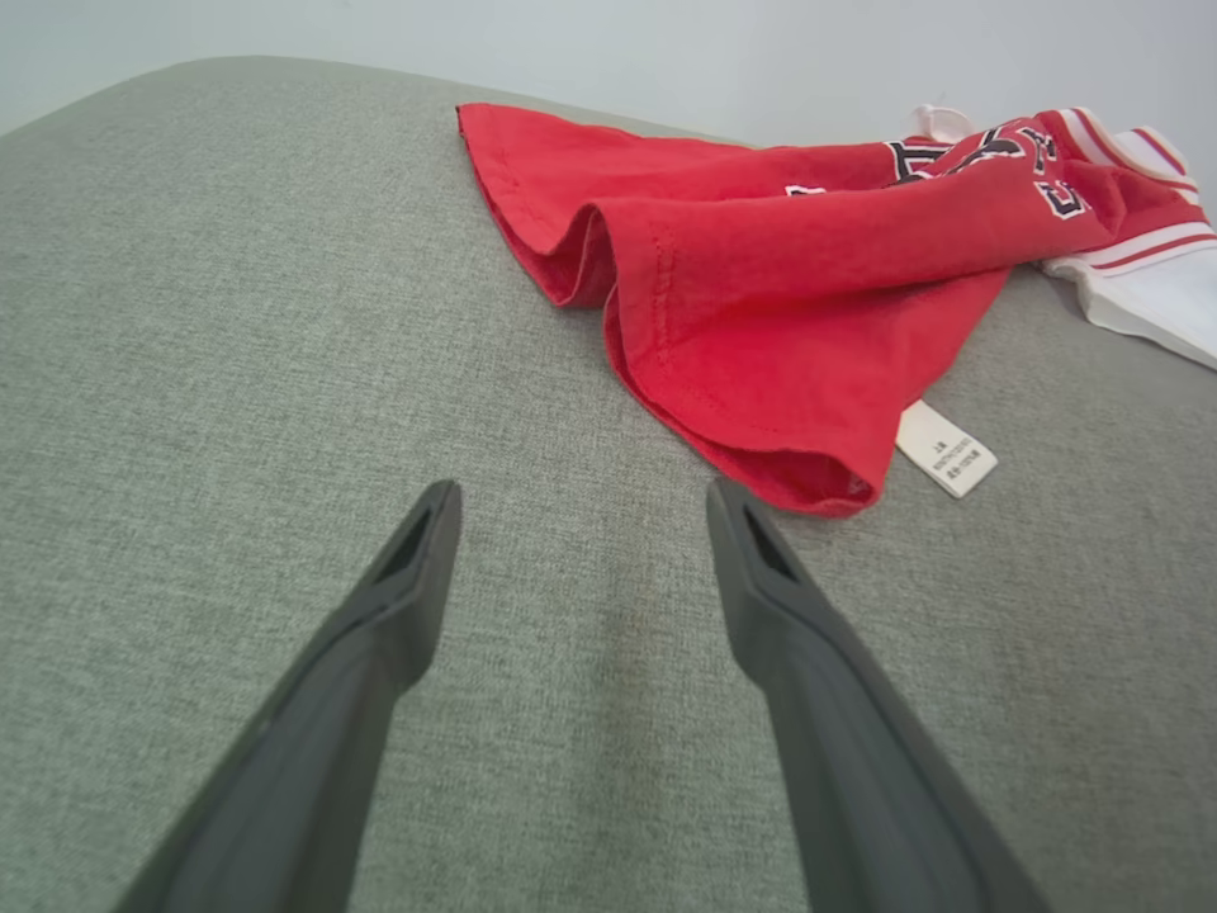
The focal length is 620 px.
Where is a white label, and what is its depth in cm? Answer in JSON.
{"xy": [945, 452], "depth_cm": 18.8}
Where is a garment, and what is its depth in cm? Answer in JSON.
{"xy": [792, 270], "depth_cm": 19.8}
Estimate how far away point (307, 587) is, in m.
0.141
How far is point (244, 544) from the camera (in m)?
0.144
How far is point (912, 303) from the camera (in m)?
0.223
